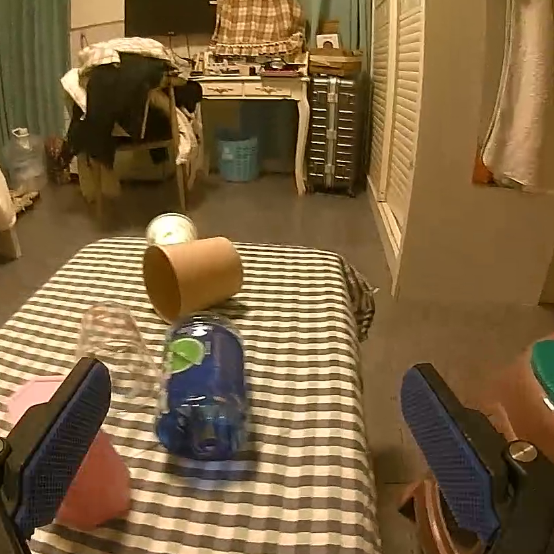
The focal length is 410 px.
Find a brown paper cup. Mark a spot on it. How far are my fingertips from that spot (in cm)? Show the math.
Where the fingertips would meet: pixel (260, 364), depth ≈ 12.9 cm
Brown paper cup: pixel (196, 275), depth ≈ 41.3 cm
Ahead = object depth − fingertip depth = 41.3 − 12.9 = 28.4 cm
Right of the fingertips ≈ -6.2 cm
Down from the fingertips ≈ -1.3 cm
Distance = √(ahead² + right² + down²) = √(28.4² + (-6.2)² + (-1.3)²) = 29.1 cm
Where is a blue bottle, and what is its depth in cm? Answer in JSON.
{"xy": [200, 421], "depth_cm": 25.5}
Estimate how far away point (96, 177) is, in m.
1.992
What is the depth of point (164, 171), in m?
2.568
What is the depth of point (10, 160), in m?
2.440
